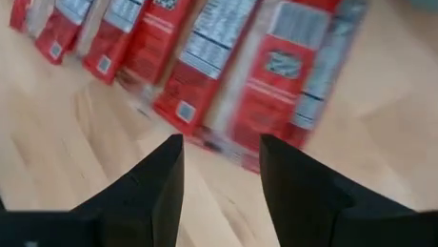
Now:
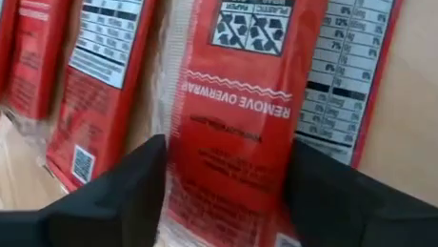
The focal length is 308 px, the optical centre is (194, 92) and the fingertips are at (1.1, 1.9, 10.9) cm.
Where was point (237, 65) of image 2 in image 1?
[275, 80]
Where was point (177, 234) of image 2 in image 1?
[232, 147]
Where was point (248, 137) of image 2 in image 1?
[275, 110]
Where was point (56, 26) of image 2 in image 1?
[173, 36]
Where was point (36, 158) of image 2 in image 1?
[128, 101]
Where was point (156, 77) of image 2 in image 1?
[232, 77]
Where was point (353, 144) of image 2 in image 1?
[313, 119]
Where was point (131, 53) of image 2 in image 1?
[225, 65]
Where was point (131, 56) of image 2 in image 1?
[224, 66]
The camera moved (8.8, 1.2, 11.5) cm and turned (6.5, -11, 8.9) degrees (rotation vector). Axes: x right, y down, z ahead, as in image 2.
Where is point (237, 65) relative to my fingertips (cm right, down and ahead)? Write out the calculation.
Match in image 1: (275, 80)
Lens distortion: small
Without the rotation = (275, 80) rotated by (-6.5, 11, -8.9) degrees = (342, 97)
Disparity in x = 342 − 237 = 105 px
Pixels from centre = 342 − 194 = 148 px
Depth = (focal length × move right − pixels from centre × move ahead) ÷ disparity = (308 × 8.8 − 148 × 11.5) ÷ 105 = (2710.4 − 1702) ÷ 105 = 1008.4 ÷ 105 = 9.6 cm
Right of the camera = (x − centre x) × depth ÷ focal length = (237 − 194) × 9.6 ÷ 308 = 1.3 cm
Down from the camera = (y − centre y) × depth ÷ focal length = (65 − 92) × 9.6 ÷ 308 = -0.8 cm
Offset = (right, down, depth) − fingertips = (1.3, -0.8, 9.6) − (1.1, 1.9, 10.9) = (0.2, -2.7, -1.3) cm
Is that point where the fingertips would close? no
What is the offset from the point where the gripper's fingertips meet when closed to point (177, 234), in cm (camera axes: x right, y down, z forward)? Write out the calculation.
Match in image 1: (232, 147)
Lens distortion: small
Without the rotation = (232, 147) rotated by (-6.5, 11, -8.9) degrees = (308, 176)
Disparity in x = 308 − 177 = 131 px
Pixels from centre = 308 − 194 = 114 px
Depth = (focal length × move right − pixels from centre × move ahead) ÷ disparity = (308 × 8.8 − 114 × 11.5) ÷ 131 = (2710.4 − 1311) ÷ 131 = 1399.4 ÷ 131 = 10.7 cm
Right of the camera = (x − centre x) × depth ÷ focal length = (177 − 194) × 10.7 ÷ 308 = -0.6 cm
Down from the camera = (y − centre y) × depth ÷ focal length = (234 − 92) × 10.7 ÷ 308 = 4.9 cm
Offset = (right, down, depth) − fingertips = (-0.6, 4.9, 10.7) − (1.1, 1.9, 10.9) = (-1.7, 3.0, -0.2) cm
Is that point where the fingertips would close? no
